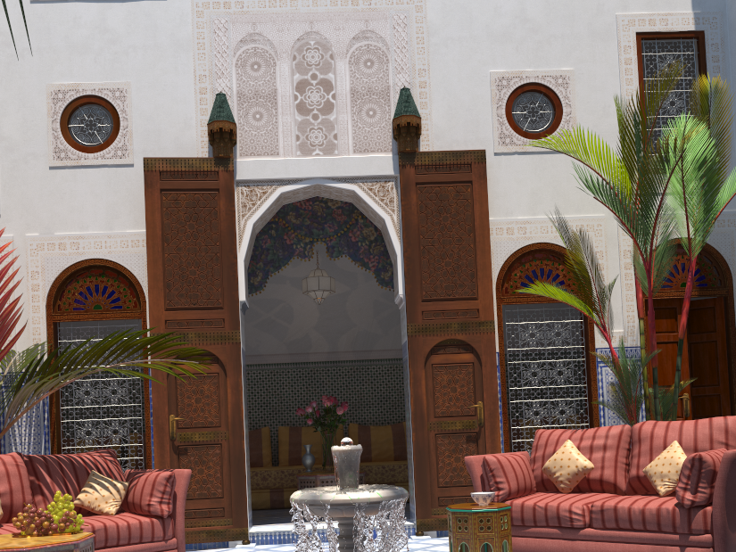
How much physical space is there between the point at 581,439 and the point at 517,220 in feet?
5.74

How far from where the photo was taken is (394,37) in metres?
5.57

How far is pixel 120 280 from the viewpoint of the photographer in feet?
16.9

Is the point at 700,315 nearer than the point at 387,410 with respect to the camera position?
Yes

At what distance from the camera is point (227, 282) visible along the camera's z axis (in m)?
5.08

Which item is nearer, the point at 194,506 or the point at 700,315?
the point at 194,506

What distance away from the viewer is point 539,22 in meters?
5.67

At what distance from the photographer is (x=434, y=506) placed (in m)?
4.89

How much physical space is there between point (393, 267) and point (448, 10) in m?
1.75

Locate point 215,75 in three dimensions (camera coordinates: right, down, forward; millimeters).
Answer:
(-1011, -1303, 5431)

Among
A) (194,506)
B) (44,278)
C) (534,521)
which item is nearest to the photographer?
(534,521)

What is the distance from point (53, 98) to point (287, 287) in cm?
284

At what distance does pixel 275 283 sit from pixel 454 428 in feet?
9.97

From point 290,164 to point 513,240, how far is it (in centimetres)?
156

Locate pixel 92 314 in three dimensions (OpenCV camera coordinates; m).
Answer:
(-1.79, 0.25, 5.05)

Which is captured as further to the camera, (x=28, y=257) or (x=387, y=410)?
(x=387, y=410)

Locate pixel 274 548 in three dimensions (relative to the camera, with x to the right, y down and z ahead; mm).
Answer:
(-574, 1663, 4588)

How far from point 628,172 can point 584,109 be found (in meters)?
0.96

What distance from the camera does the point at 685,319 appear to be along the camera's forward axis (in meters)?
4.46

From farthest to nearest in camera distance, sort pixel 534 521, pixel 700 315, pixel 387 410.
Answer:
pixel 387 410 → pixel 700 315 → pixel 534 521

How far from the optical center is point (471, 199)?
5.32 meters

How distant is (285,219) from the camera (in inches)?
218

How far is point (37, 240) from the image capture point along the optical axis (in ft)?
16.8
